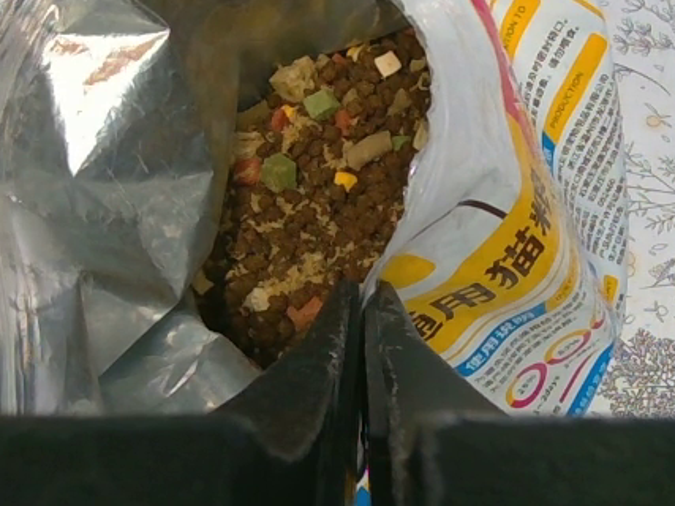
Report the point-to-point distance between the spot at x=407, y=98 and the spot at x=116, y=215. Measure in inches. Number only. 6.2
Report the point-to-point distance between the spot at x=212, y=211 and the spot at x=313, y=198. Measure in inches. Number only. 2.5
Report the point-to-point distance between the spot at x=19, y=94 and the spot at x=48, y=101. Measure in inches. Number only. 0.3
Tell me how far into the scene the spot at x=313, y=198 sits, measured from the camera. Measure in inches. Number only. 12.1
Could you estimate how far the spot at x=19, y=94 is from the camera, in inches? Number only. 7.9
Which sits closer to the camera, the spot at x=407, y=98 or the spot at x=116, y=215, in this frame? spot at x=116, y=215
